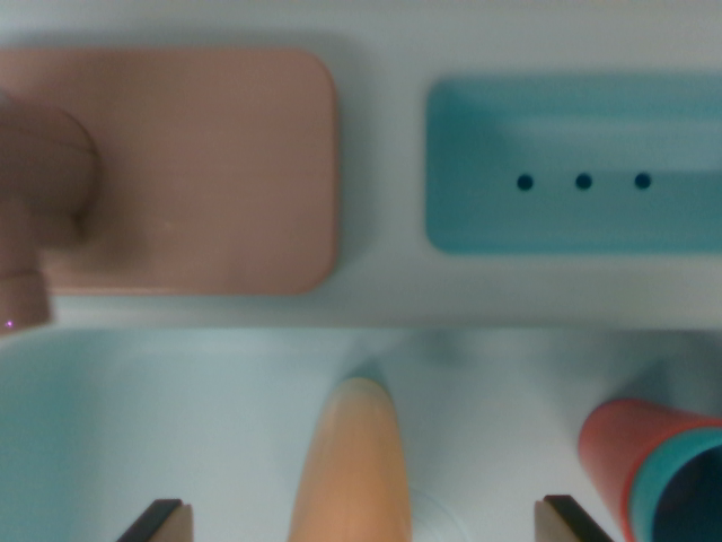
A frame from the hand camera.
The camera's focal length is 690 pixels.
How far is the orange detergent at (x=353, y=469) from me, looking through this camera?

Close to 6.0 inches.

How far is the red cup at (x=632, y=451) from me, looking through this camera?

Close to 6.6 inches.

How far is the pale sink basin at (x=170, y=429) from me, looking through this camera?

Close to 8.4 inches.

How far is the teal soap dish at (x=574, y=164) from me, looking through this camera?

Close to 7.5 inches.

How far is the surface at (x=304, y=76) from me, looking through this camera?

Close to 5.4 inches.

